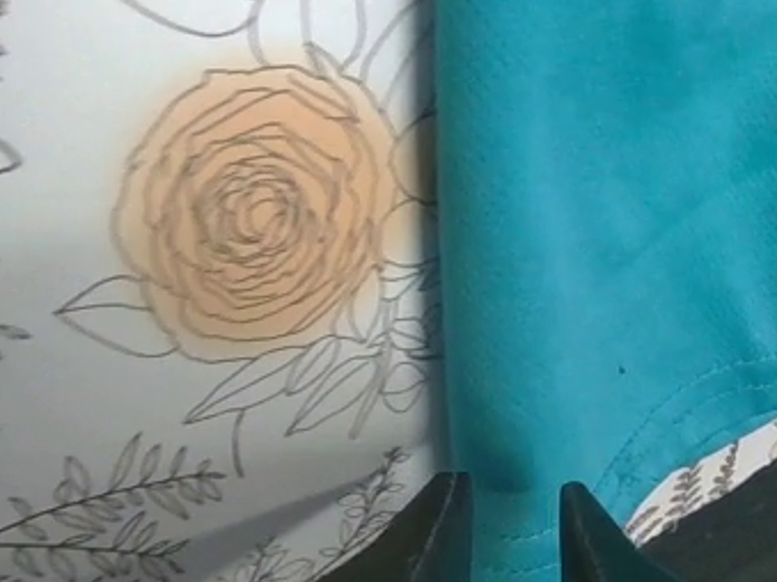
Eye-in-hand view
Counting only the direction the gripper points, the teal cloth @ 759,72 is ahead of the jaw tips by 7.2 centimetres.
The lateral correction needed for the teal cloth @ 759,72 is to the right.
